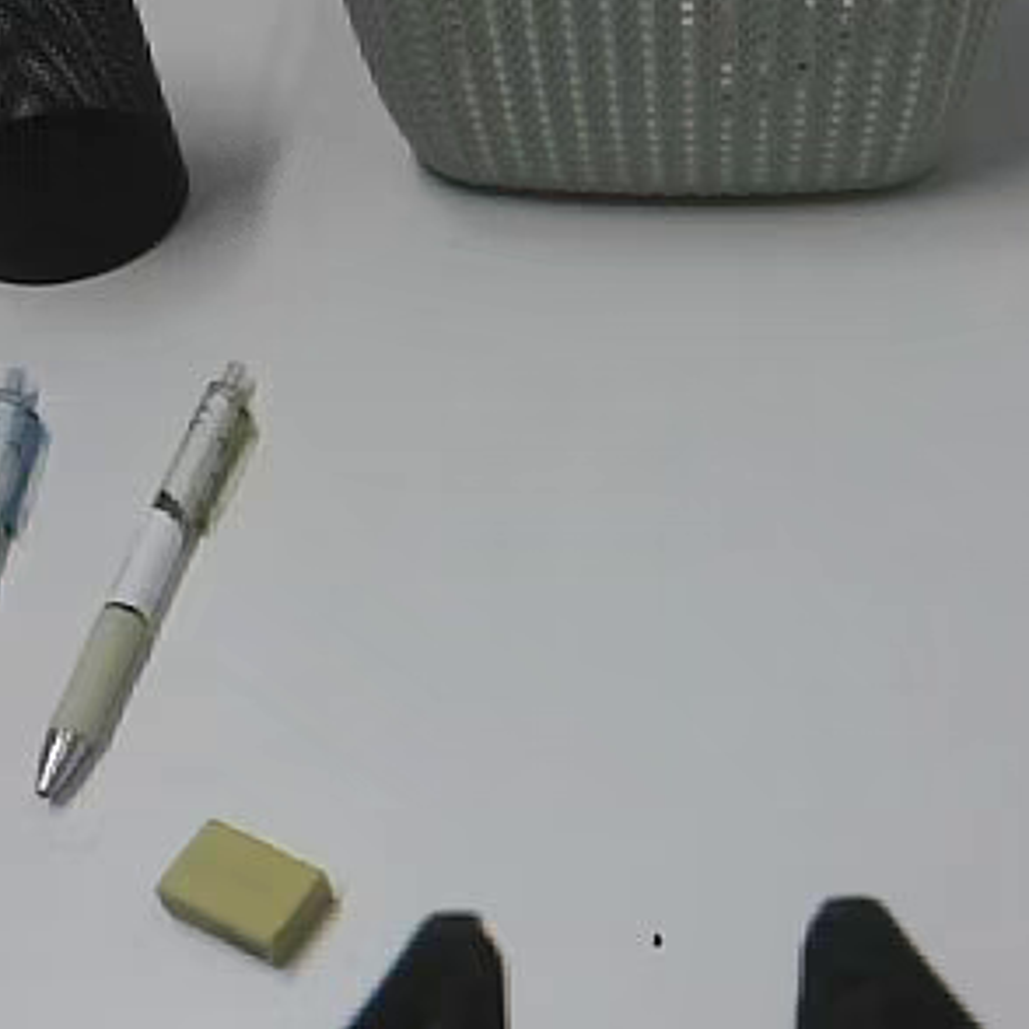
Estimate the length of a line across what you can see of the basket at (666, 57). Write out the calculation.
True span ≈ 17.8 cm
Opposite edges: (365, 57), (978, 57)
Span in pixels = 978 - 365 = 613 px
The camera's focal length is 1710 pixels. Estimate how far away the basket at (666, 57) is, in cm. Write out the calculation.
Depth = focal length · true span / span in pixels = 1710 · 17.8 / 613 = 49.7 cm
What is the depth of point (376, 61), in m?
0.510
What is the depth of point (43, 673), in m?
0.427
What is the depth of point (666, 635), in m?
0.427
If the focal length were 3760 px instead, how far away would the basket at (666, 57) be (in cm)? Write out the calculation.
Depth = focal length · true span / span in pixels = 3760 · 17.8 / 613 = 109.2 cm
